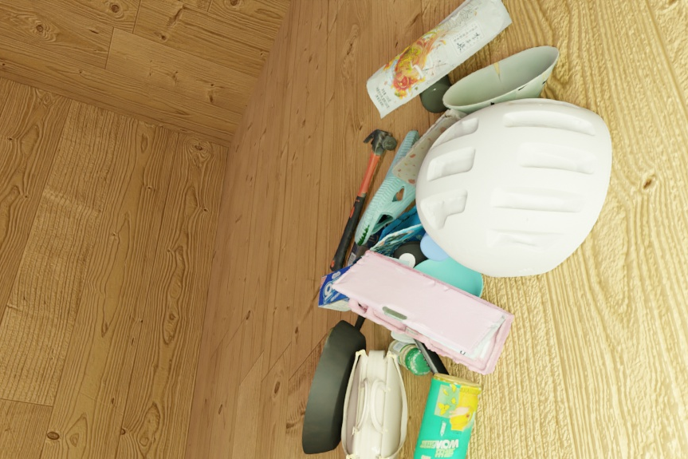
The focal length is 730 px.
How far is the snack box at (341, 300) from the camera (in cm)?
116.4
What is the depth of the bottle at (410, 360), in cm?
115.7
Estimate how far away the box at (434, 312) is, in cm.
96.3
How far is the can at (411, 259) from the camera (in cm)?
114.3
